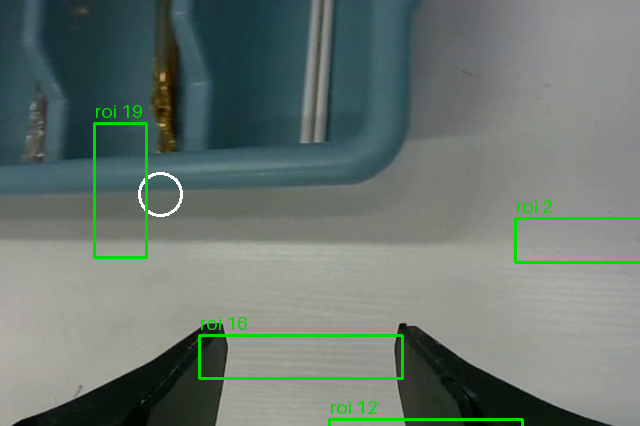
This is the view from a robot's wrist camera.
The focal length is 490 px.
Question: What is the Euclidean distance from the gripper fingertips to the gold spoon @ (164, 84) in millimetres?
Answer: About 283 mm

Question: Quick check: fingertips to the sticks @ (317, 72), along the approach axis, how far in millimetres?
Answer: About 231 mm

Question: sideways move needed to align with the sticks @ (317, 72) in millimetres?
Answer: Right 5 mm

